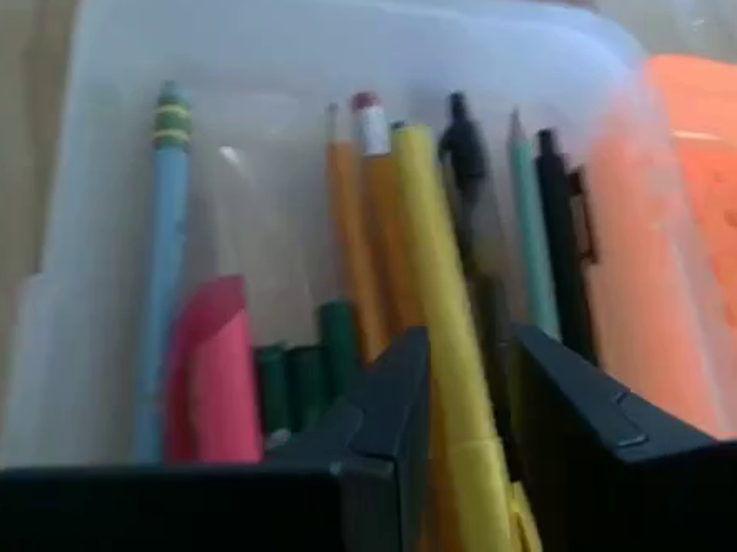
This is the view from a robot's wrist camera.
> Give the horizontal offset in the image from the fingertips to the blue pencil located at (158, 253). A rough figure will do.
left by 7 cm
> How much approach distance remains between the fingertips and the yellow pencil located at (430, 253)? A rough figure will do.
1 cm
